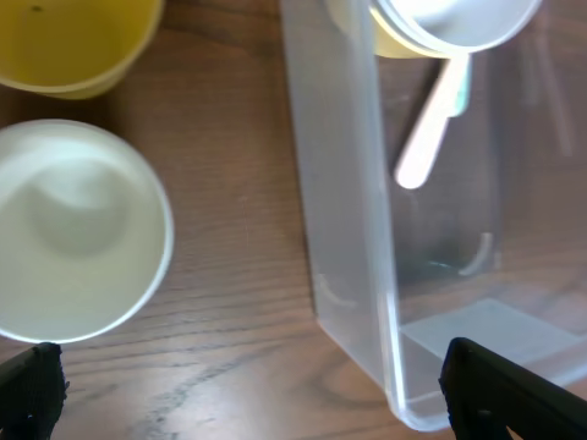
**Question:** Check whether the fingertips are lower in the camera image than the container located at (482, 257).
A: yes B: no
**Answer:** A

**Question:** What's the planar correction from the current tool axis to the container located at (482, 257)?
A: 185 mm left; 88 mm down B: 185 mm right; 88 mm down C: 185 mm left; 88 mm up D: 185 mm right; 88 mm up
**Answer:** B

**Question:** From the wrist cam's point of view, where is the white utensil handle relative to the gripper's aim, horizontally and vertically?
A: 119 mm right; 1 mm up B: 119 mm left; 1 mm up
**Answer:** A

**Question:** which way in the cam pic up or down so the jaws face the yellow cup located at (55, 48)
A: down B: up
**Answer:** B

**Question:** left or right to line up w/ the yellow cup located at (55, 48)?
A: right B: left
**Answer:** B

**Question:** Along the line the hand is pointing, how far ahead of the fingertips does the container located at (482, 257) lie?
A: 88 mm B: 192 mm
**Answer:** B

